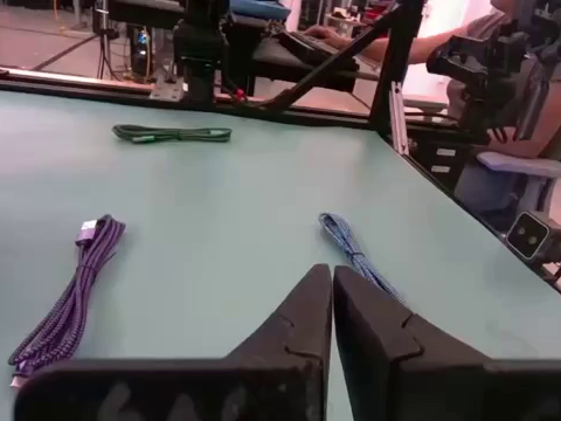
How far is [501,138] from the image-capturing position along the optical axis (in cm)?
100.4

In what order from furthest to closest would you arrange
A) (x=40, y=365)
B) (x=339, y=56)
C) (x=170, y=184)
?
1. (x=339, y=56)
2. (x=170, y=184)
3. (x=40, y=365)

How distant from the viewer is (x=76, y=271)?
1.110ft

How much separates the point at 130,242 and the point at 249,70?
125.9 cm

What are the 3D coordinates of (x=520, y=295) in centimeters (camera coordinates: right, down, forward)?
(28.4, 10.0, 42.9)

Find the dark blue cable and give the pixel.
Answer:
(68, 306)

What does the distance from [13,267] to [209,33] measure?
46.0cm

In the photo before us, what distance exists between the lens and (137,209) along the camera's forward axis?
472 millimetres

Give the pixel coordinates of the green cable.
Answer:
[170,135]

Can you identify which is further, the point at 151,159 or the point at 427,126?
the point at 427,126

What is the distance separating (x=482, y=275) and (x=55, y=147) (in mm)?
629

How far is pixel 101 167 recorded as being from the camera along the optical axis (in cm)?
55.3

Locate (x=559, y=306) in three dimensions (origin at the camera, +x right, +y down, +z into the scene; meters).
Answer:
(0.325, 0.112, 0.420)

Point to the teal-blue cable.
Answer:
(360, 256)

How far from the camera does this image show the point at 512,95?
93.5cm

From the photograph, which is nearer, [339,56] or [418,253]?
[418,253]

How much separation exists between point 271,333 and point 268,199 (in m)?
0.483

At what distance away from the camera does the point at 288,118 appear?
91.8 centimetres

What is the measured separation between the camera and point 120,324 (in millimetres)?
308

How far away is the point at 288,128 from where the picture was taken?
87.0 centimetres
